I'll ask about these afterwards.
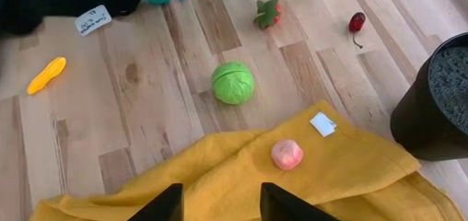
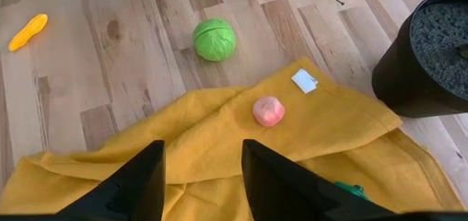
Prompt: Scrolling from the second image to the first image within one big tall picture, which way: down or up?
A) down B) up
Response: B

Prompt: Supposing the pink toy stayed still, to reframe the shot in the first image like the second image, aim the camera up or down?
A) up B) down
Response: B

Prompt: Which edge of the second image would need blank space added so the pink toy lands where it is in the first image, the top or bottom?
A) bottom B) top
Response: B

